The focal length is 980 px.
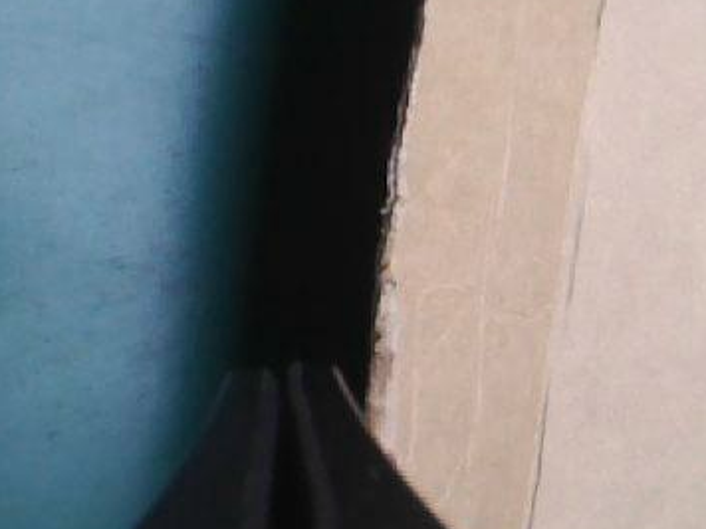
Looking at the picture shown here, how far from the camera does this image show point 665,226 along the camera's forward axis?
0.930ft

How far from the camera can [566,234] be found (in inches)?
10.24

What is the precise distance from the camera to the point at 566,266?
0.863 ft

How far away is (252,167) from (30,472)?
0.077 metres

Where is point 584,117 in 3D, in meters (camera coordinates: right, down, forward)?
(0.059, -0.038, 0.258)

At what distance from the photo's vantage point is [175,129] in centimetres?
20.0

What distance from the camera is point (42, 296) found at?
0.625 feet

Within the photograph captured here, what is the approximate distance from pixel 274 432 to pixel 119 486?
11.6cm

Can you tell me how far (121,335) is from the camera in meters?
0.200

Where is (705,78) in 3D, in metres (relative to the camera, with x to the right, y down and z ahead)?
(0.098, -0.053, 0.282)

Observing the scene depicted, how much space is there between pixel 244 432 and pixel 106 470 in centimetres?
11.4

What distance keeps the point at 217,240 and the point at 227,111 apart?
0.091 ft

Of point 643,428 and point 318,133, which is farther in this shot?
point 643,428

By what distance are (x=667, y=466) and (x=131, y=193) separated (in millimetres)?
186

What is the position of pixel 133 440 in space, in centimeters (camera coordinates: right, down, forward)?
(-4.6, 3.7, 20.5)

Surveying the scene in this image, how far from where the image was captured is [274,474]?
95mm

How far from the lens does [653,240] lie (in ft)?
0.925

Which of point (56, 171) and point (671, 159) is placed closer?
point (56, 171)

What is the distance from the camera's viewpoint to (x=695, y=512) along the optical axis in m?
0.312

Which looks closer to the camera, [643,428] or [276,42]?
[276,42]
